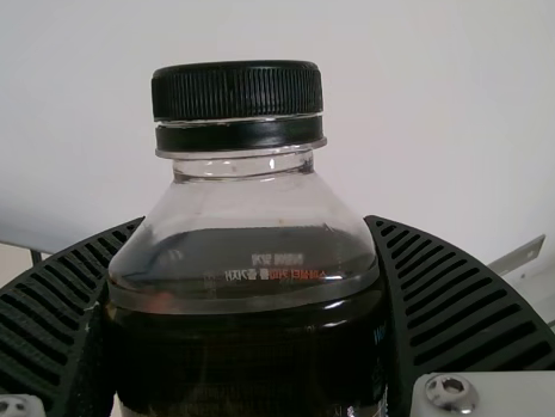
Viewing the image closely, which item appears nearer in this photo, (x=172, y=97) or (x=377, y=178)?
(x=172, y=97)

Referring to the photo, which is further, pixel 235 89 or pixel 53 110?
pixel 53 110

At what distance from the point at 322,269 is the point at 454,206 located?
1.083m

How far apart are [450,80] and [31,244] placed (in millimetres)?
664

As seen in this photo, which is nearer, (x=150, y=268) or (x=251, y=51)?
(x=150, y=268)

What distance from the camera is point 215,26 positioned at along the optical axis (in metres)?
0.509

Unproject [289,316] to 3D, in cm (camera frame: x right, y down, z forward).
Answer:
(0.2, 1.9, 8.2)

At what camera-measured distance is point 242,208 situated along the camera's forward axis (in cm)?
9.6

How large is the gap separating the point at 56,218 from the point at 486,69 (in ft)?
2.265

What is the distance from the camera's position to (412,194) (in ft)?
3.166

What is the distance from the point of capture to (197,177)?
0.100 m

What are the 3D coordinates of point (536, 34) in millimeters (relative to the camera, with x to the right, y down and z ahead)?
(389, -261, 677)

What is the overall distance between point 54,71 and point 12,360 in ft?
1.597

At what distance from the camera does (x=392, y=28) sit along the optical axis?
58.3cm

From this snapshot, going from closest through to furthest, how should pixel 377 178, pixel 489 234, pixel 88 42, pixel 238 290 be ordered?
pixel 238 290 → pixel 88 42 → pixel 377 178 → pixel 489 234

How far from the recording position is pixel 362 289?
3.53 inches

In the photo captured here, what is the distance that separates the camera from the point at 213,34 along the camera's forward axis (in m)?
0.515

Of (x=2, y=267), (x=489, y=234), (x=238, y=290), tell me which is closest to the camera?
(x=238, y=290)

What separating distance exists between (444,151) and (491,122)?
9.6 centimetres

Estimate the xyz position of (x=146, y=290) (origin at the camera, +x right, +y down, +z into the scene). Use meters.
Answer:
(-0.025, 0.015, 0.088)

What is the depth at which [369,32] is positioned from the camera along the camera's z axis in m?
0.579

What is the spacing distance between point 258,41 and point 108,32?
0.539 ft

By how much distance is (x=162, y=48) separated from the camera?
51.0 cm
